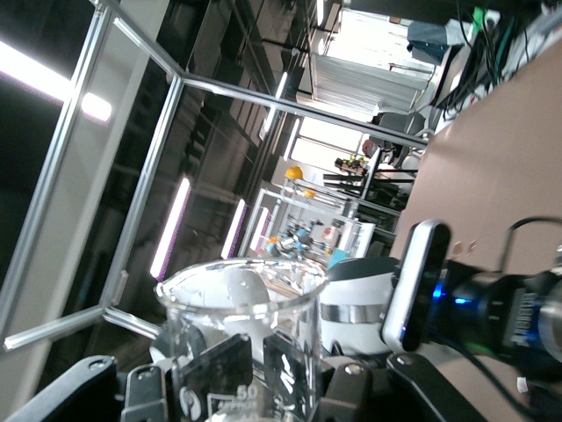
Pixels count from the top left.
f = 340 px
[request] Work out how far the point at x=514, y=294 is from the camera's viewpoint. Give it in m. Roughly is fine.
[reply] 0.21 meters
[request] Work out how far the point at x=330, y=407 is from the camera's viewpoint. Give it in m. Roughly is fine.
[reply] 0.09 meters
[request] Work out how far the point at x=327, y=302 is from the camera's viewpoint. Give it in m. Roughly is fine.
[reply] 0.33 meters
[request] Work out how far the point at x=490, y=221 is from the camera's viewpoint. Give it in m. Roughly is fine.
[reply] 0.66 meters
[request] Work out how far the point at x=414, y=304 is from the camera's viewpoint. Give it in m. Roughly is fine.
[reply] 0.23 meters
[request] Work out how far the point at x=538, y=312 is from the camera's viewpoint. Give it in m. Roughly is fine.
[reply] 0.20 meters
